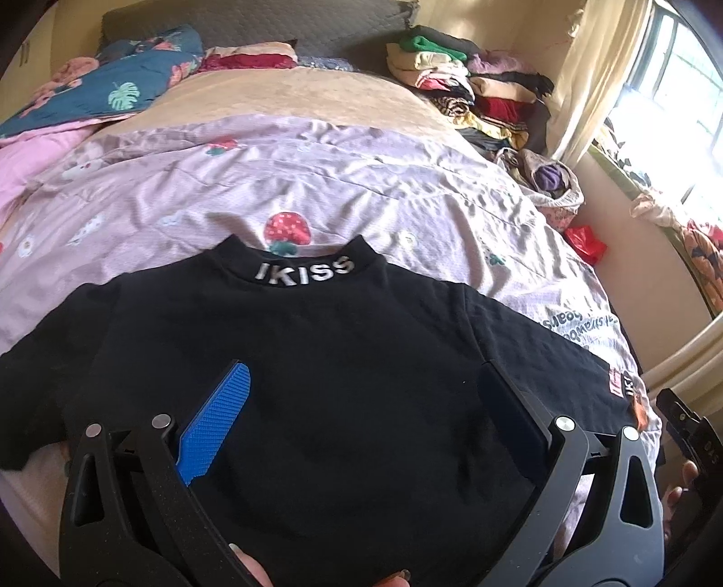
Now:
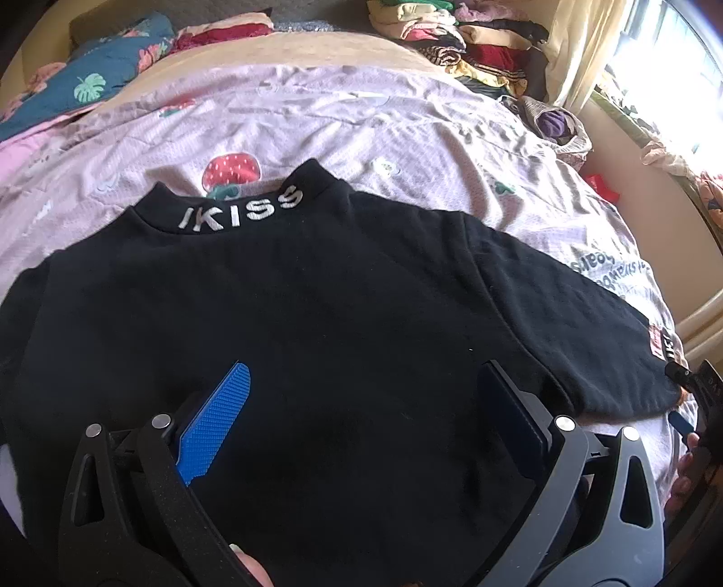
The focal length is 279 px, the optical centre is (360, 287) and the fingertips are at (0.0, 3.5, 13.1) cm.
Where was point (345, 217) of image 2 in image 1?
[383, 285]
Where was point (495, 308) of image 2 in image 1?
[481, 354]
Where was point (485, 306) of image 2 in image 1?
[474, 353]
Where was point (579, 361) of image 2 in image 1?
[541, 394]
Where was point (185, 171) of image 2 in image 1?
[249, 224]
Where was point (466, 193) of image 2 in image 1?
[467, 265]
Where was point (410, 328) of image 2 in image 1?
[425, 365]
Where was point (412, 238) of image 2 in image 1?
[428, 303]
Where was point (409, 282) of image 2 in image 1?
[425, 335]
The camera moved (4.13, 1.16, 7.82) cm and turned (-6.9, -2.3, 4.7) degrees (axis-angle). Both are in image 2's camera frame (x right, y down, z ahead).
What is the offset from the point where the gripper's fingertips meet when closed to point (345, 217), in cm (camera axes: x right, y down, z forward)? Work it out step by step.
In image 1: (383, 285)
Lens distortion: small
Without the rotation = (383, 285) rotated by (6.9, 2.3, -4.7) degrees = (393, 249)
Shift in x = 393 - 345 = 48 px
Pixels from centre = 393 - 360 = 33 px
Depth = (focal length * move right - pixels from centre * move ahead) / shift = (279 * 4.13 - 33 * 7.82) / 48 = (1152.27 - 258.06) / 48 = 894.21 / 48 = 18.6 cm
Right of the camera: about -1.1 cm
Down from the camera: about -4.8 cm
From the fingertips = (right, down, depth) - fingertips = (-1.1, -4.8, 18.6) - (0.0, 3.5, 13.1) = (-1.1, -8.3, 5.5) cm
Between the fingers? no
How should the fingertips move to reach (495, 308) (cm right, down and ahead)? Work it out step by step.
In image 1: (481, 354)
Lens distortion: small
Without the rotation = (481, 354) rotated by (6.9, 2.3, -4.7) degrees = (496, 310)
Shift in y = 310 - 308 = 2 px, too small to triangulate
Depth by eye: about 16.6 cm
Right of the camera: about 8.8 cm
Down from the camera: about 1.3 cm
From the fingertips = (right, down, depth) - fingertips = (8.8, 1.3, 16.6) - (0.0, 3.5, 13.1) = (8.8, -2.2, 3.5) cm
Between the fingers? no
